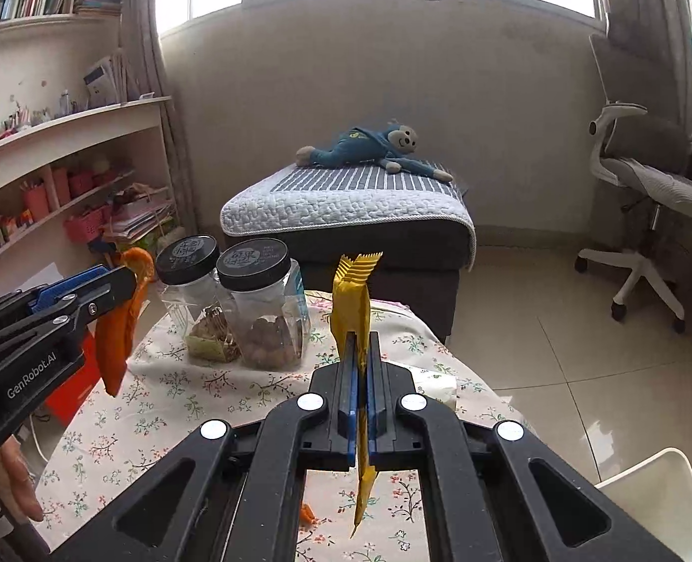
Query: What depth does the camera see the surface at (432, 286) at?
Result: I'd say 66 cm.
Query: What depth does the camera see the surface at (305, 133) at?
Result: I'd say 111 cm.
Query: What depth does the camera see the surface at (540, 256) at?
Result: I'd say 112 cm.
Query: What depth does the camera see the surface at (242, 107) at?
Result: I'd say 107 cm.
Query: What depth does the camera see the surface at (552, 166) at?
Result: I'd say 100 cm.
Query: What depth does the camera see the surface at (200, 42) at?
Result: I'd say 92 cm.
